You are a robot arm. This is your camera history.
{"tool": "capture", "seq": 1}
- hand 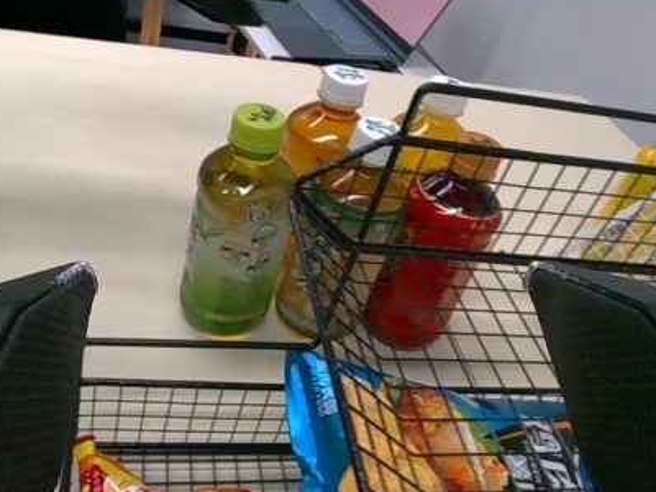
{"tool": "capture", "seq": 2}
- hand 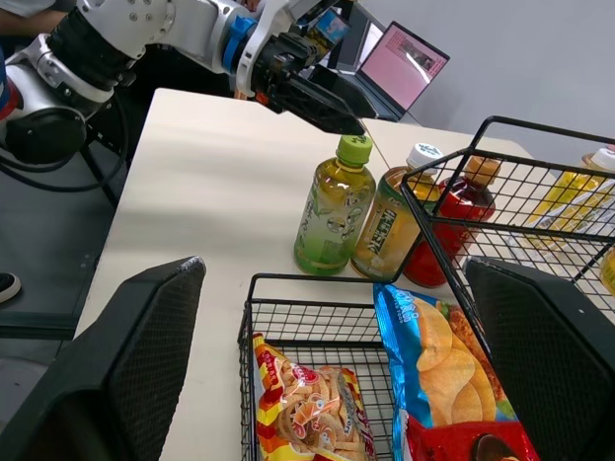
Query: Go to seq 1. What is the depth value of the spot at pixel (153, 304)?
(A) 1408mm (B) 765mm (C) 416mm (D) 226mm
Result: (C) 416mm
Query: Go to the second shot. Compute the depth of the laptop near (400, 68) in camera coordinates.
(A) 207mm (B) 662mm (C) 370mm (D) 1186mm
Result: (D) 1186mm
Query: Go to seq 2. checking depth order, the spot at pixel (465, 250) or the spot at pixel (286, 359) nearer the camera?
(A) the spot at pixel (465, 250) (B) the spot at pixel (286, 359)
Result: (B) the spot at pixel (286, 359)
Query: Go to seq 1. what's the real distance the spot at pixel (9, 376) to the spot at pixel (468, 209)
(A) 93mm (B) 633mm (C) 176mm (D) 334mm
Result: (D) 334mm
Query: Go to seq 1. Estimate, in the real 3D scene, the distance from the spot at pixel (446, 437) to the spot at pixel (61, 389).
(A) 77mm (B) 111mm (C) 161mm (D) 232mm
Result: (D) 232mm
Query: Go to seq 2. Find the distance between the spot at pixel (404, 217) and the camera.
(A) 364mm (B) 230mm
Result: (A) 364mm
